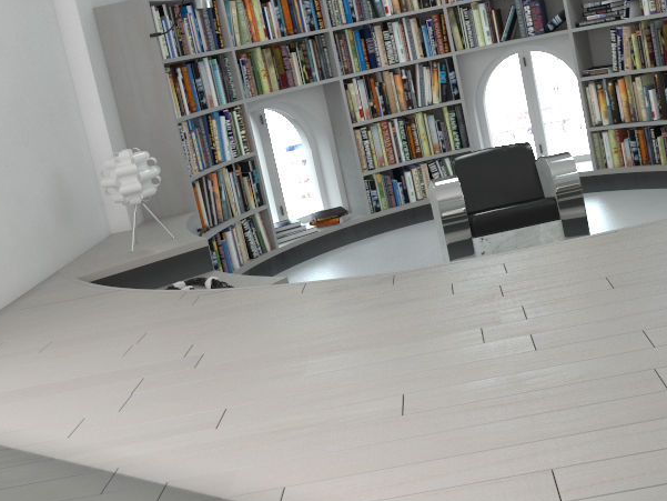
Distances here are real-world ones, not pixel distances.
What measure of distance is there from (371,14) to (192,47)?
1.63 metres

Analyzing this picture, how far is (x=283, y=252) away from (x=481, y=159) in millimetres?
1878

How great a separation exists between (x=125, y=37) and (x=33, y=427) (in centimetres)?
373

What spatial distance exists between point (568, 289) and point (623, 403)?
35.0 inches

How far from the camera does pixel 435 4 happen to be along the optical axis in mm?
7570

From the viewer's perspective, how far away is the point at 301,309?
341 centimetres

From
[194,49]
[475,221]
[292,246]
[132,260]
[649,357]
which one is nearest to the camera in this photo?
[649,357]

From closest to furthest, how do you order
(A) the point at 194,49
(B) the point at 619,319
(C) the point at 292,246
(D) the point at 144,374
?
(B) the point at 619,319, (D) the point at 144,374, (A) the point at 194,49, (C) the point at 292,246

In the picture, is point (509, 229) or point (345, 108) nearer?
point (509, 229)

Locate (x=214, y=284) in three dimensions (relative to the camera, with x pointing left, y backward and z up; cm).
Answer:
(56, -477, -16)

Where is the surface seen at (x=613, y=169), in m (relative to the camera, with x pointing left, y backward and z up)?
(-2.14, -7.41, 0.62)

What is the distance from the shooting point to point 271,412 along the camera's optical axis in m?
2.52

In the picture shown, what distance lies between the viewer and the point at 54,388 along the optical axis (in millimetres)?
3149

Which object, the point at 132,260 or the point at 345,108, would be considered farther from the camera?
the point at 345,108

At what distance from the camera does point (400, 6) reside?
299 inches

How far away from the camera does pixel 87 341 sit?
3.63m

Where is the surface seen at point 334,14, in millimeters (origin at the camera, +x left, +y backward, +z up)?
(-6, -7516, 1822)

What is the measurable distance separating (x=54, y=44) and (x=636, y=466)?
4.71m

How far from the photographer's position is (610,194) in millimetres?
7345

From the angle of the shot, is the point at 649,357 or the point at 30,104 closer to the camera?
the point at 649,357

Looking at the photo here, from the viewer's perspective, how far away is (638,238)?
10.9 feet

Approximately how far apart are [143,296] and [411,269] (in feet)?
3.97

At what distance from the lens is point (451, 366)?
255 cm
